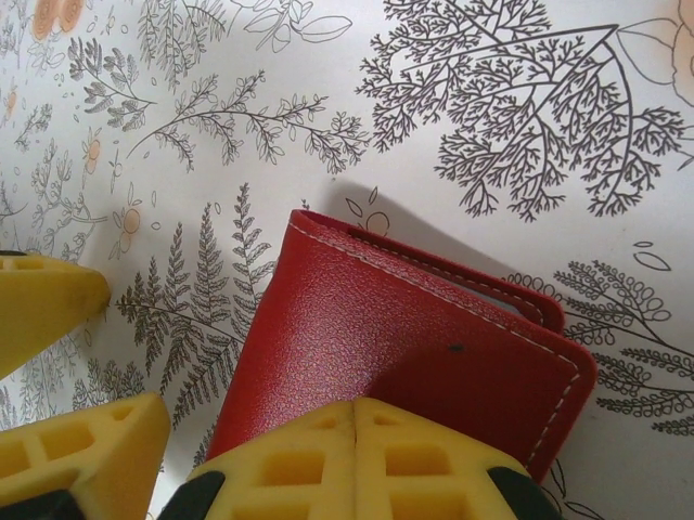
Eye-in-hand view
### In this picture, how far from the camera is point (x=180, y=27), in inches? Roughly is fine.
7 in.

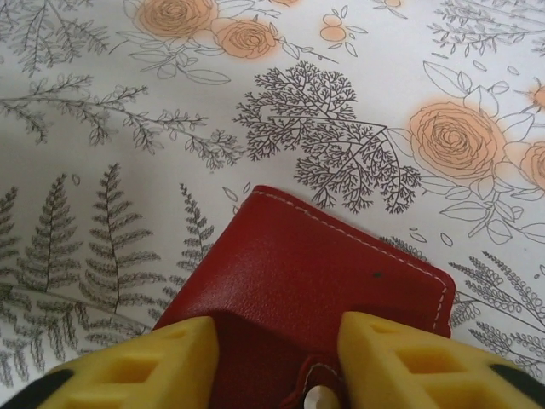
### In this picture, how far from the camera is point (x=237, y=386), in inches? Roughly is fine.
4 in.

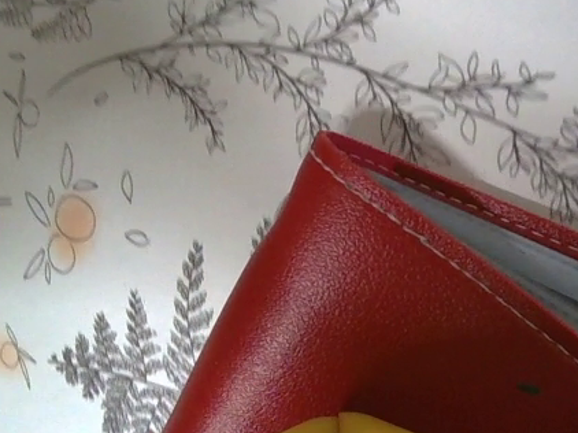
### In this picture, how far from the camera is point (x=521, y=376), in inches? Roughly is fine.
3 in.

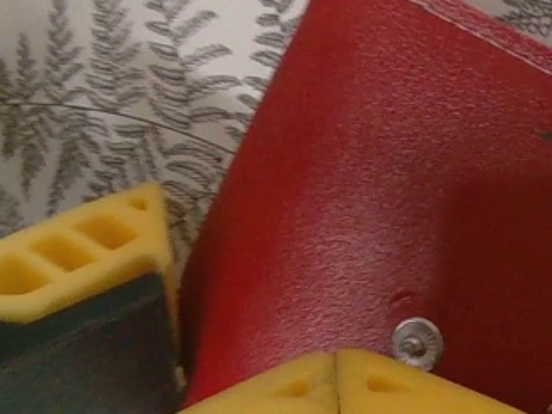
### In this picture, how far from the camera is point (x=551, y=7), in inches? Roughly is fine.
4 in.

